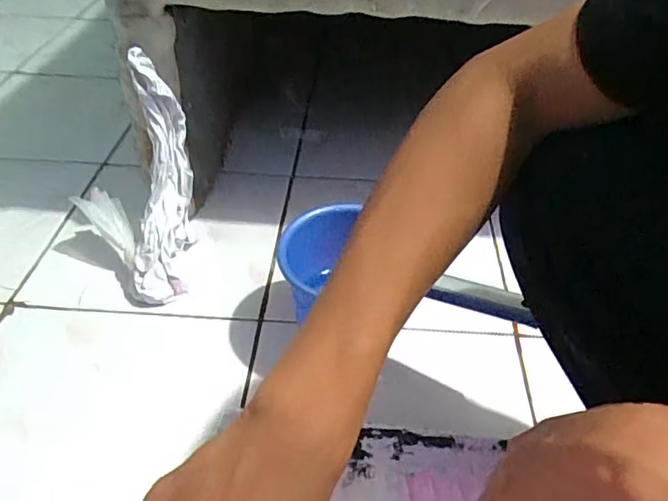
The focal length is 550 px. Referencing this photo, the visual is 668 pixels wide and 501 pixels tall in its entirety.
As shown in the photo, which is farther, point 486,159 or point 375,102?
point 375,102

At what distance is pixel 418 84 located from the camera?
27.46 inches

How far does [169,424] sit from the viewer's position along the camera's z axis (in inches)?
22.51

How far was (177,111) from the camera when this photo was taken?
0.643m

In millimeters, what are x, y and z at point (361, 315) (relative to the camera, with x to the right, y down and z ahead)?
(14, 33, 277)

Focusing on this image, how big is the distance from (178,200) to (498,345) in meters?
0.416

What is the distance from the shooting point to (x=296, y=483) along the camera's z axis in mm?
254

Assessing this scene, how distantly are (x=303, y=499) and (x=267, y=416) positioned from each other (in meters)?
0.040

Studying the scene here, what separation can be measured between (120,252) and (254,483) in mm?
503

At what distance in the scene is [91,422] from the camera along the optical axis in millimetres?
568

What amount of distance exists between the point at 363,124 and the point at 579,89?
0.512 meters

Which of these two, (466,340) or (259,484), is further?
(466,340)

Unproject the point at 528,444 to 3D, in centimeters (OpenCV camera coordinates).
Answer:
(9.6, 9.5, 27.0)

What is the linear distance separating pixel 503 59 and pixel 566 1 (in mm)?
322

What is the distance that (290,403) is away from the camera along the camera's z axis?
0.263 metres

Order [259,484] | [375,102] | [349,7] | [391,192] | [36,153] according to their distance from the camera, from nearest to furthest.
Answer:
[259,484]
[391,192]
[349,7]
[375,102]
[36,153]

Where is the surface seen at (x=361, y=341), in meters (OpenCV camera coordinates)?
(0.014, 0.045, 0.272)

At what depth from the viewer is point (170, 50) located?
60.3 centimetres

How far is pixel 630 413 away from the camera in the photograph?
0.728 ft

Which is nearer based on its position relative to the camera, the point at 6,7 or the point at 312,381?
the point at 312,381

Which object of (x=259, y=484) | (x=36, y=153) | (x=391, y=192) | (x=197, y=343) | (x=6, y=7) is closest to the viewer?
(x=259, y=484)

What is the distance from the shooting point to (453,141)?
0.304 meters

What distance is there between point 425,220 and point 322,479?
0.455 ft
